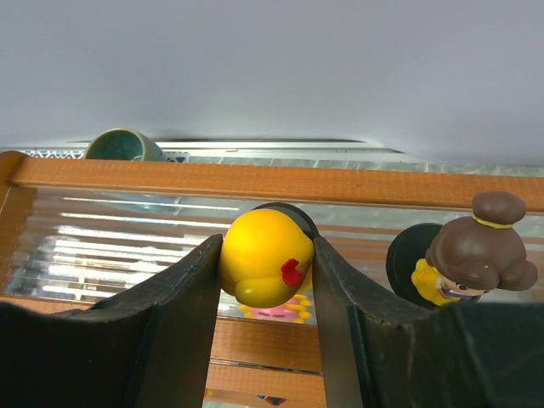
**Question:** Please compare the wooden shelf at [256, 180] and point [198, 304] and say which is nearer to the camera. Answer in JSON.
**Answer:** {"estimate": "point [198, 304]"}

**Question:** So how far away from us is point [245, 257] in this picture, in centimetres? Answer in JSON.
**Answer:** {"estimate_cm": 12.5}

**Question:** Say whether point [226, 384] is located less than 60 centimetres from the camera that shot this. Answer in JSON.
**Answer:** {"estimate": true}

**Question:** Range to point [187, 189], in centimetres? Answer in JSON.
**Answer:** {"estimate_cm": 19.3}

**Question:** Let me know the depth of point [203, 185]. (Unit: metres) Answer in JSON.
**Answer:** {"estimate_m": 0.192}

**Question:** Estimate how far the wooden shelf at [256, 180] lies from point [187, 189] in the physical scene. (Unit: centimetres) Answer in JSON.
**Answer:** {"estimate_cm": 4.0}

